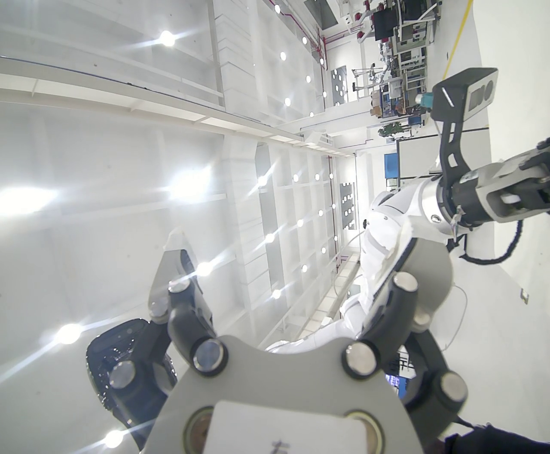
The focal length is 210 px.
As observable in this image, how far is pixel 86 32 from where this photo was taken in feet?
6.55

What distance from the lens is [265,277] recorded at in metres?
4.68

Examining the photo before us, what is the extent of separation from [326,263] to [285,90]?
5.16 m

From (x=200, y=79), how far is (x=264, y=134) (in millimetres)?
1435

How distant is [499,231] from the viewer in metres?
0.43

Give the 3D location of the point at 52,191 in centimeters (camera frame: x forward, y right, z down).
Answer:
(204.1, -240.7, -31.0)

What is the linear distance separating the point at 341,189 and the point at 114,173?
6332mm

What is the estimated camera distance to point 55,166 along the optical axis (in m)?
2.05

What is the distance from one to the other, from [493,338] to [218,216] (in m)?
4.06

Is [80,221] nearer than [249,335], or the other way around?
[80,221]

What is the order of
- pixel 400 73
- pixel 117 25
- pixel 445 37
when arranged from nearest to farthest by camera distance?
pixel 117 25, pixel 445 37, pixel 400 73

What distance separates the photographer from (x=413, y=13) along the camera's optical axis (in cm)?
348.7

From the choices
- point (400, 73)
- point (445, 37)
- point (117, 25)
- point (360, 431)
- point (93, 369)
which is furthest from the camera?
point (400, 73)

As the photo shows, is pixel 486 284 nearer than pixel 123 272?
Yes

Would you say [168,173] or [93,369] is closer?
[93,369]

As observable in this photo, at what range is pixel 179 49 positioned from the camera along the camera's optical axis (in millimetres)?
2916

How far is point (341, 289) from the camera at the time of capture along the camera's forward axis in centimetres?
642.3

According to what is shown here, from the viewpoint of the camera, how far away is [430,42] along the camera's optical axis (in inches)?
159.19

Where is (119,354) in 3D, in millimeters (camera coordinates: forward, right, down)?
(430, -346, 297)

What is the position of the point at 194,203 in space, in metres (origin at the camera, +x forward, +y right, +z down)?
(3.441, -1.362, -0.277)

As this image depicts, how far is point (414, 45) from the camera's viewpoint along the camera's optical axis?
4.21 m

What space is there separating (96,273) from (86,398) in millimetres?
1553

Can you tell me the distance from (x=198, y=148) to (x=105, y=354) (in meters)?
3.50
